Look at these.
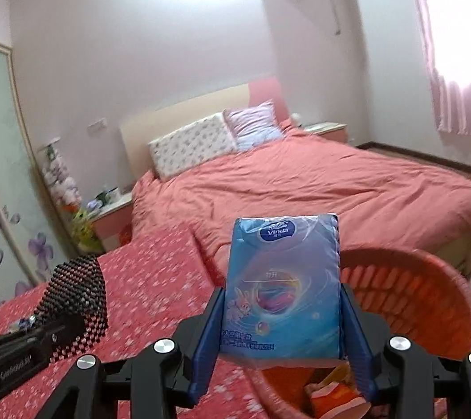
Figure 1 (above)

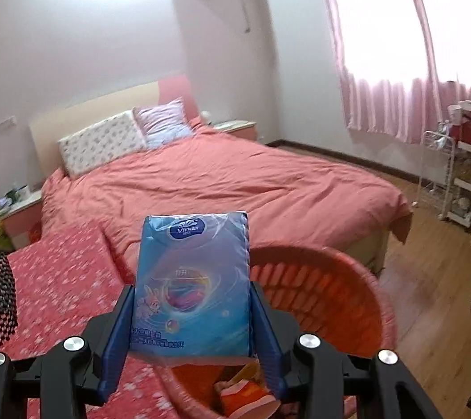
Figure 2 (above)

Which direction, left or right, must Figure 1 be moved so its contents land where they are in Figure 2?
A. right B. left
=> B.
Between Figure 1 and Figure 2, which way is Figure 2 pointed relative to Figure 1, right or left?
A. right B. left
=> A.
